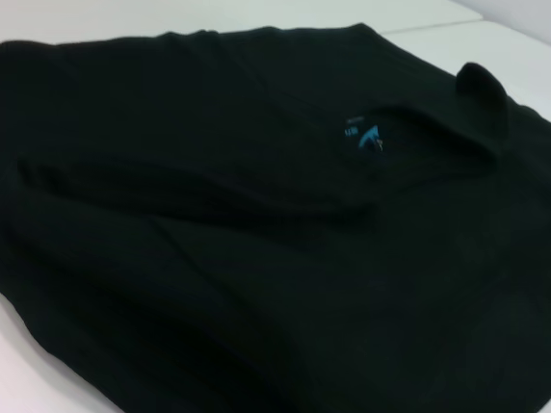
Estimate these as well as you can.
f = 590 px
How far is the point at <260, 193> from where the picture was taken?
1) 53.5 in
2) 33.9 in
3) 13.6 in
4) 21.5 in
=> 3)
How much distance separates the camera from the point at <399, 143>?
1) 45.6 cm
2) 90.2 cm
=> 1)
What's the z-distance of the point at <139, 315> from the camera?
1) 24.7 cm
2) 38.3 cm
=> 1)
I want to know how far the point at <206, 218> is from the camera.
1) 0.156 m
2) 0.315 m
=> 2)
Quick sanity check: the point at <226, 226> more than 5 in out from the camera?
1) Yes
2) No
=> 1)
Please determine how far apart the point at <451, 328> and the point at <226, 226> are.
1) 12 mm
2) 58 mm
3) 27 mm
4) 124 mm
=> 4)
